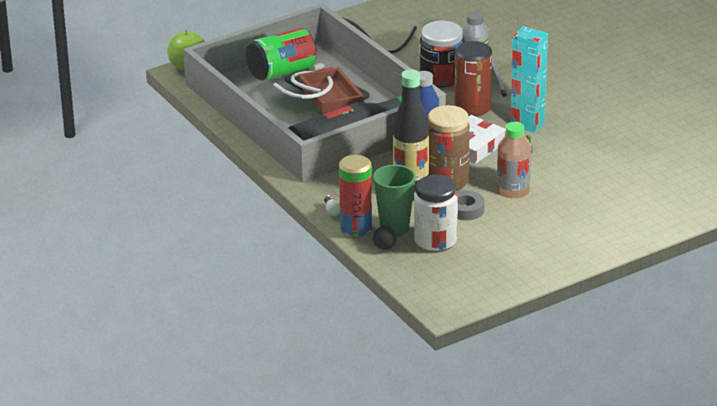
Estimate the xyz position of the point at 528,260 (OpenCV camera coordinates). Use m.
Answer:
(0.278, 0.094, 3.899)

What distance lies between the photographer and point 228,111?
4.260 meters

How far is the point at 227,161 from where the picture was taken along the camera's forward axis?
5.861 m

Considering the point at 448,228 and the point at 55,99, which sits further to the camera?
the point at 55,99

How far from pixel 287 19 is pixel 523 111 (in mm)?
508

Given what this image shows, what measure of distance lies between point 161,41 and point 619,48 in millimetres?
2146

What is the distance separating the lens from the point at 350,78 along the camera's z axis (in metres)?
4.386

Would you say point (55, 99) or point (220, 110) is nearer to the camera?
point (220, 110)

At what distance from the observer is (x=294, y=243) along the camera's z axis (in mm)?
5566

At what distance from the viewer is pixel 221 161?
5.865m

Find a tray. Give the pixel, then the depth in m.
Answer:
(336, 93), 4.255 m

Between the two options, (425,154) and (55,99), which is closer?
(425,154)

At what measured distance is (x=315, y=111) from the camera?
14.077 feet

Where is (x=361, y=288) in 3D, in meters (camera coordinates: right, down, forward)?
(0.007, 0.194, 5.411)

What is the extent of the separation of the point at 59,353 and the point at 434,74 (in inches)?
51.70

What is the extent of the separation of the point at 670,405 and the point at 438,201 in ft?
4.468

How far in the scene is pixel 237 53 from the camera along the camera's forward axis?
4.401 meters

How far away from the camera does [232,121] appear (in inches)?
167.67
